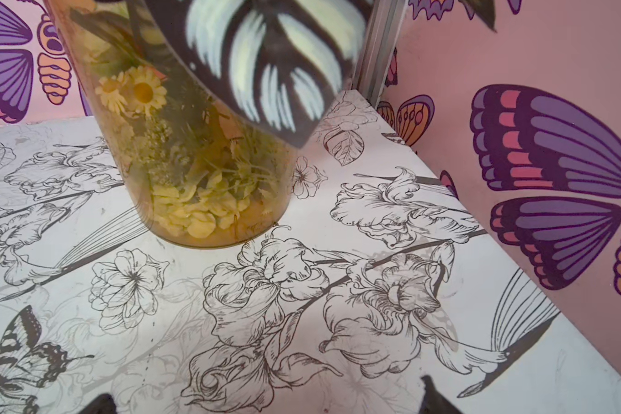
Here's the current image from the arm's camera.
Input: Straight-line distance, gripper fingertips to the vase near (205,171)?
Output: 147mm
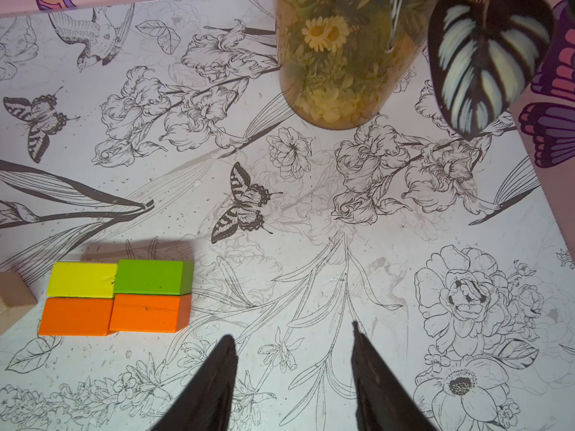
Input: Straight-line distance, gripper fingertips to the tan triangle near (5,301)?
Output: 295mm
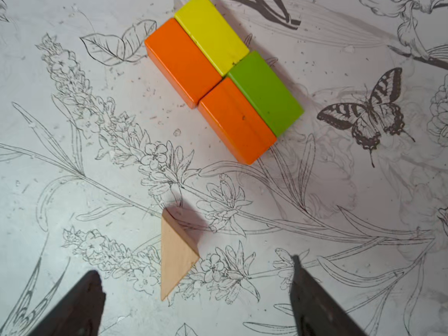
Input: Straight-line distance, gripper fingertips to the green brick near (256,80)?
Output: 148mm
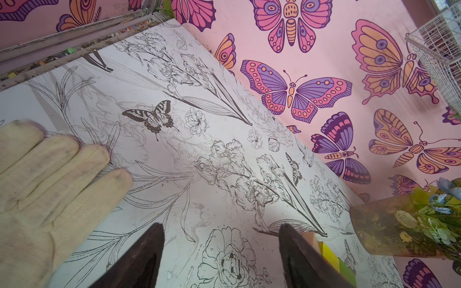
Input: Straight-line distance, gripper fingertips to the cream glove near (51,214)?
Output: 176mm
